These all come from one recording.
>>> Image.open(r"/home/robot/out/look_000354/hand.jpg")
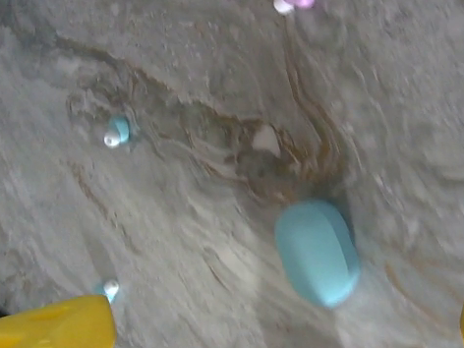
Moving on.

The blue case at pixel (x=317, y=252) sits 12.0 centimetres from the gripper's fingertips.
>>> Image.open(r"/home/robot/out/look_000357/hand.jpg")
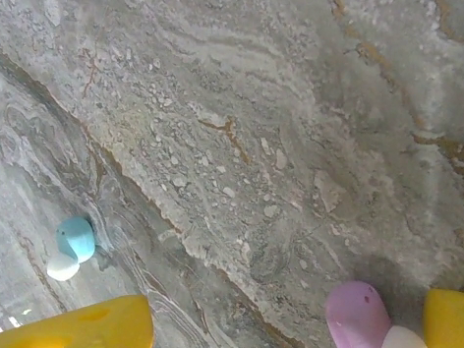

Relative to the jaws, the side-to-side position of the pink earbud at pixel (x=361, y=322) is 1.8 centimetres right.
